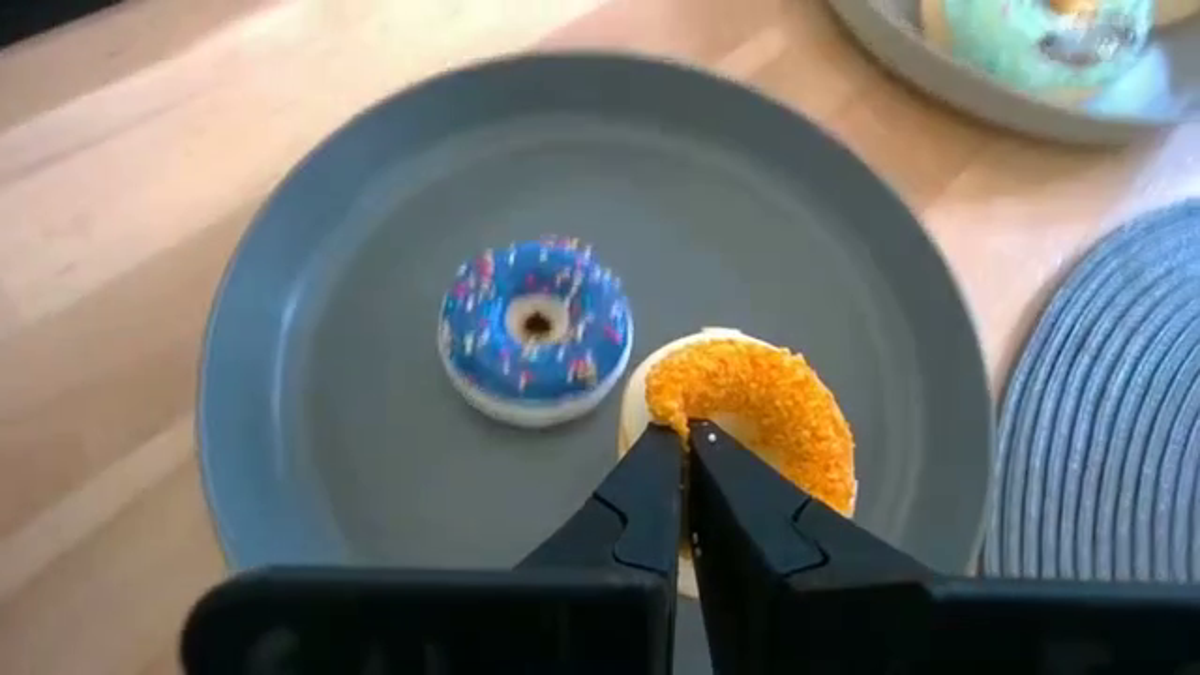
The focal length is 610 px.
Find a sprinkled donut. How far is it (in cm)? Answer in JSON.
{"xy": [535, 330], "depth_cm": 15.2}
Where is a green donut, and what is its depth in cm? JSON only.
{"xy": [1052, 53], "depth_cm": 21.3}
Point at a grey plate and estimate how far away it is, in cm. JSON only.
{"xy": [614, 150], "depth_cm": 19.9}
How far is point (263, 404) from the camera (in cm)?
14.1
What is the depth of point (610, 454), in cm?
15.8
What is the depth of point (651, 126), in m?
0.20
